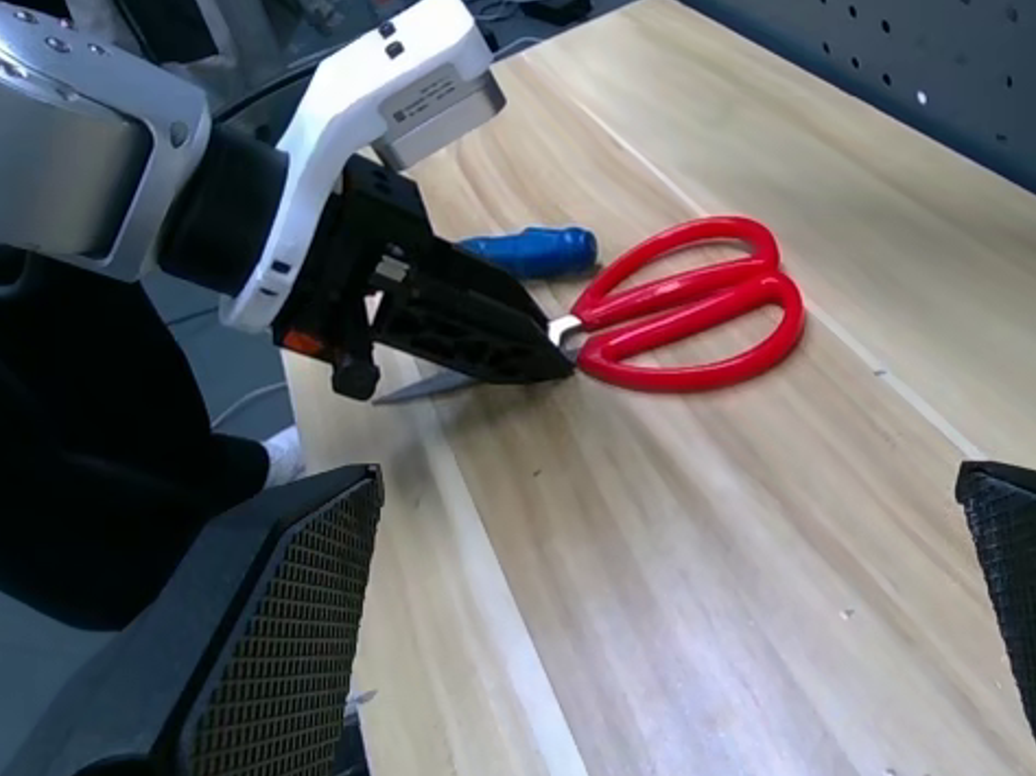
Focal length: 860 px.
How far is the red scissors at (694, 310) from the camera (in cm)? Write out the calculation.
Real span ≈ 8.7 cm
Edges: (577, 367), (778, 270)
Apparent span = √((778 - 577)² + (367 - 270)²) = 223 px
Depth = focal length × real span / apparent span = 860 × 8.7 / 223 = 33.6 cm
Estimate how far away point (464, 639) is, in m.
0.27
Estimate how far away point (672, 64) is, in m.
0.50
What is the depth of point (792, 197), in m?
0.38
